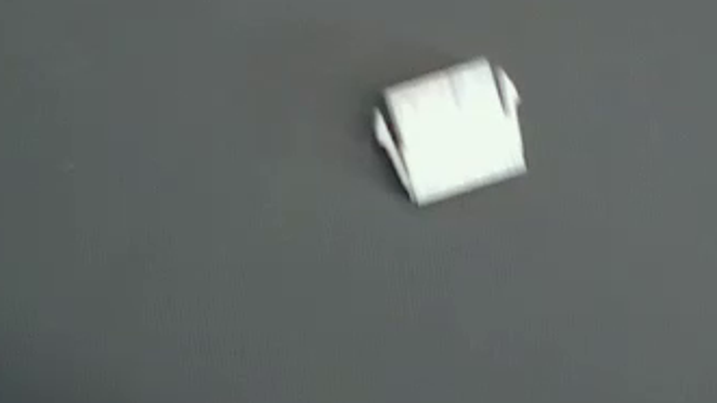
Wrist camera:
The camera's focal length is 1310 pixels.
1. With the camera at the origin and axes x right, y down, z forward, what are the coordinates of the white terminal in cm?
(1.4, -1.2, 27.8)
